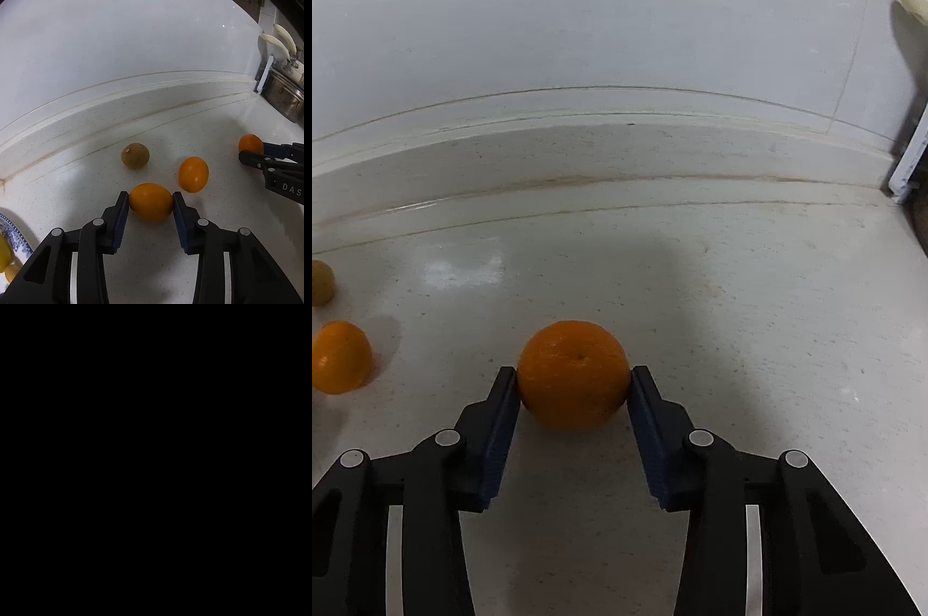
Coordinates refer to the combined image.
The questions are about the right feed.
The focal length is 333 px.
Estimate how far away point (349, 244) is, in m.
0.18
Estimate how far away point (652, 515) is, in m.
0.10
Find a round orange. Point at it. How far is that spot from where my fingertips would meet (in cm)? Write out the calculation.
Where the fingertips would meet: pixel (576, 376), depth: about 12.9 cm
Round orange: pixel (573, 382), depth: about 10.1 cm
Ahead = object depth - fingertip depth = 10.1 - 12.9 = -2.8 cm
Right of the fingertips: about -0.1 cm
Down from the fingertips: about -0.6 cm
Total distance = sqrt(ahead^2 + right^2 + down^2) = sqrt((-2.8)^2 + (-0.1)^2 + (-0.6)^2) = 2.9 cm
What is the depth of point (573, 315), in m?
0.15
